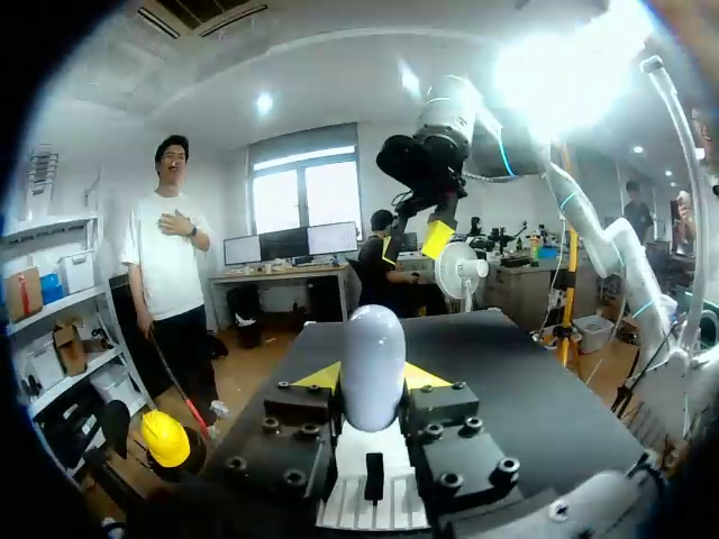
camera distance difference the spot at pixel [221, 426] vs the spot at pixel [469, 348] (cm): 50.4
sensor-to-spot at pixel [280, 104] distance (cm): 195.3
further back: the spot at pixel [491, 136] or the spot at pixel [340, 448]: spot at pixel [491, 136]
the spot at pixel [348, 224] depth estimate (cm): 259.8
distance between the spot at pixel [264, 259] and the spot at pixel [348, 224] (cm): 110.1
